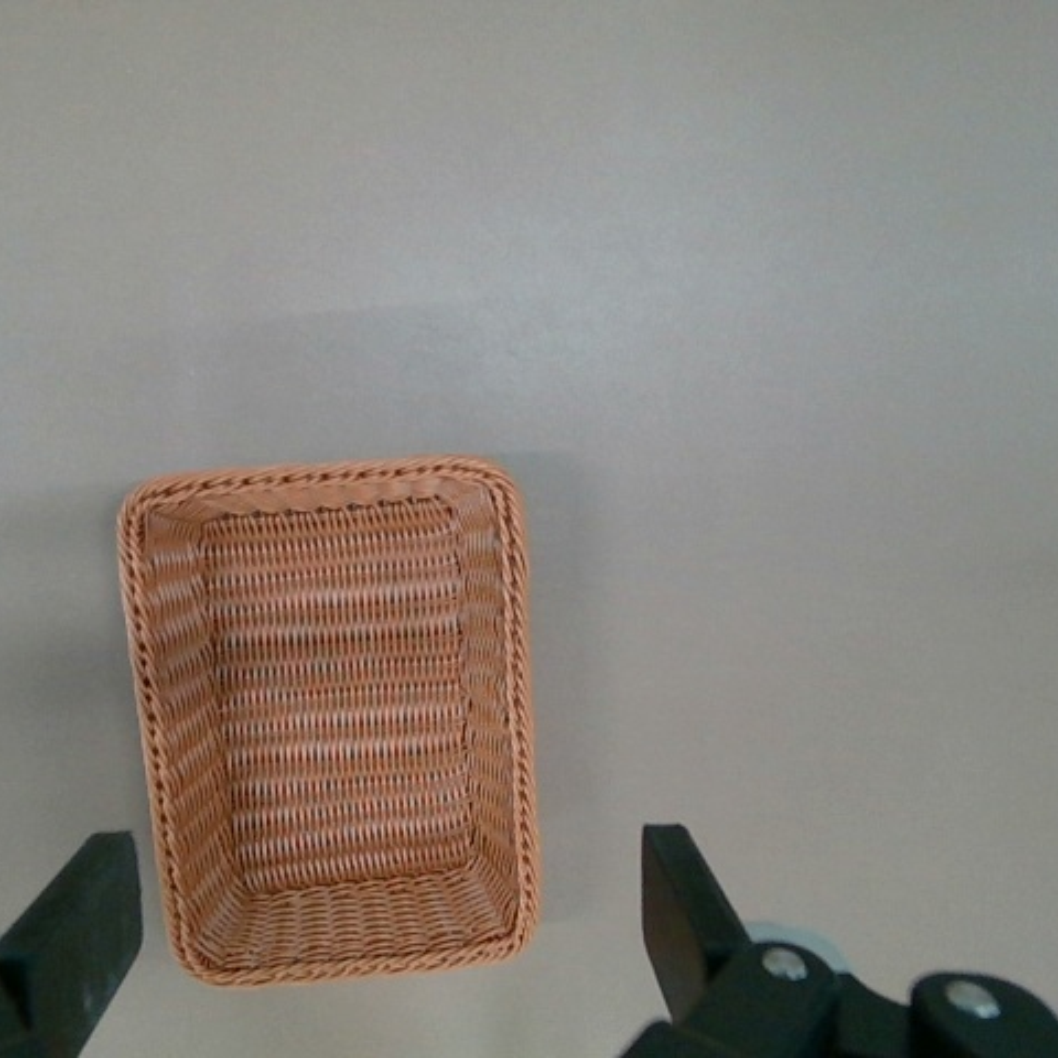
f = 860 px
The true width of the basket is 24.2 cm.
